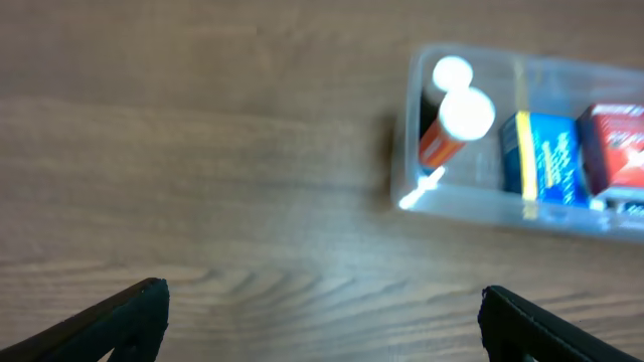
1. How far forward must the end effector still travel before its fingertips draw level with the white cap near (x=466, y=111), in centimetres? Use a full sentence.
For the fingertips to be even with the white cap near (x=466, y=111), the arm must advance 13.6 cm.
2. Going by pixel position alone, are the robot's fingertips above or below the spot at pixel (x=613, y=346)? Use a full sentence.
The robot's fingertips appear above the spot at pixel (x=613, y=346) in the picture.
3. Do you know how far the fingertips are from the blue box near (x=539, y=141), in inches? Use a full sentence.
From the fingertips, the distance to the blue box near (x=539, y=141) comes to 12.7 in.
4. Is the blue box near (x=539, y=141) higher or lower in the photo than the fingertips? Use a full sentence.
The blue box near (x=539, y=141) is higher in the photo.
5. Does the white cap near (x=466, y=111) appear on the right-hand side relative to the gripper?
yes
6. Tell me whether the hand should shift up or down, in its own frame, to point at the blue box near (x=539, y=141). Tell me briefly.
The gripper should go down.
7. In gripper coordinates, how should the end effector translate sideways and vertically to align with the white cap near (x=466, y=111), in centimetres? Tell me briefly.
You'd move 9.1 cm right and 2.1 cm up.
